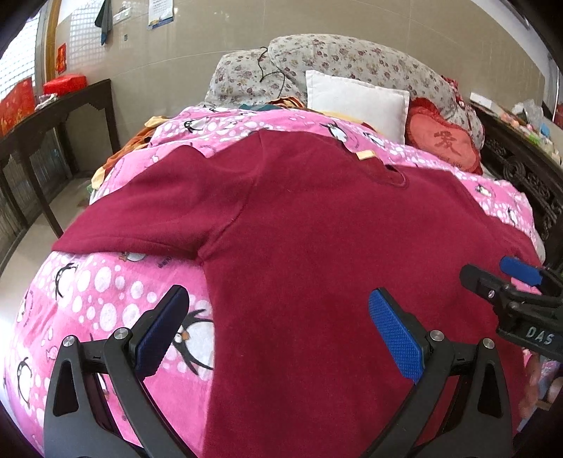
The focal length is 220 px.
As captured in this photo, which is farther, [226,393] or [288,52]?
[288,52]

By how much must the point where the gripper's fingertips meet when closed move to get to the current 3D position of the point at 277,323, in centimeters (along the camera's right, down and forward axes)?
(-0.1, 3.3, 1.7)

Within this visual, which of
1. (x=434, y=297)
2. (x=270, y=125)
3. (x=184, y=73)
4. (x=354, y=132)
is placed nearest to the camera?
(x=434, y=297)

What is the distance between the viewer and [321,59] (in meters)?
0.64

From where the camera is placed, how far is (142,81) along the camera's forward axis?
0.93 metres

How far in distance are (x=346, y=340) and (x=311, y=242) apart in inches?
3.45

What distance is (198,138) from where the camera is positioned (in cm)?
27.4

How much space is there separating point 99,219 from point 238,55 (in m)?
0.86

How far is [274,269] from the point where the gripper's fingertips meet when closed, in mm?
40

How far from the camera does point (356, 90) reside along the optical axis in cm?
62.1

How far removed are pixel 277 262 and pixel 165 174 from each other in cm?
15.1

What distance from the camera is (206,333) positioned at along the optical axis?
0.15 m

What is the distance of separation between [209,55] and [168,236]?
1203 millimetres

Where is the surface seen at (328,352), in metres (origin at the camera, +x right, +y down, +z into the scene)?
(0.036, 0.089, 0.137)

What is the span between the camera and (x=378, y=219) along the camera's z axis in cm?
20.3

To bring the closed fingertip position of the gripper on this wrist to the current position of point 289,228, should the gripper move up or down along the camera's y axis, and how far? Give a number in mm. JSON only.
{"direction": "up", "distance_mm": 37}

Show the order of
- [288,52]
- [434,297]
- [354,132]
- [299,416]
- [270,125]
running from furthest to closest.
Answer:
[288,52]
[354,132]
[270,125]
[434,297]
[299,416]

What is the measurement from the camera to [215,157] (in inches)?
9.30

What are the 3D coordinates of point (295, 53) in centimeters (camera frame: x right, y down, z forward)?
(6.5, -69.2, 63.8)

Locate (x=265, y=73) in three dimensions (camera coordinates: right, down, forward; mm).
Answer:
(-52, -606, 679)

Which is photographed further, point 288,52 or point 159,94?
point 159,94

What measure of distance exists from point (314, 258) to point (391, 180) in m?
0.15

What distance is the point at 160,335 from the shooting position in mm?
72

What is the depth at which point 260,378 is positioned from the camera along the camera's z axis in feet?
0.40

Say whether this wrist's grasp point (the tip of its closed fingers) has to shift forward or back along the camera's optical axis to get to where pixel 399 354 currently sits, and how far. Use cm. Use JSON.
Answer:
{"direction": "back", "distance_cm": 6.0}

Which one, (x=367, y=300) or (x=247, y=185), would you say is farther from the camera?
(x=247, y=185)

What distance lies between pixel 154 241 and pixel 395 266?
0.717 feet
